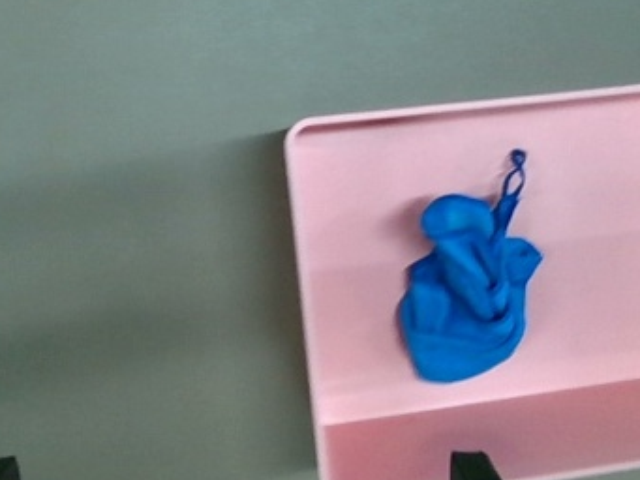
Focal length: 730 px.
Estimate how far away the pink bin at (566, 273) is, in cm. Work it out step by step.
Actual size ≈ 25.5 cm
Endpoints: (548, 97), (587, 474)
Size in the image = √((587 - 548)² + (474 - 97)²) = 379 px
Depth = focal length × actual size / size in the image = 730 × 25.5 / 379 = 49.1 cm
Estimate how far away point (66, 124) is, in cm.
48.3
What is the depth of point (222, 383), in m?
0.523
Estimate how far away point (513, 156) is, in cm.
51.4
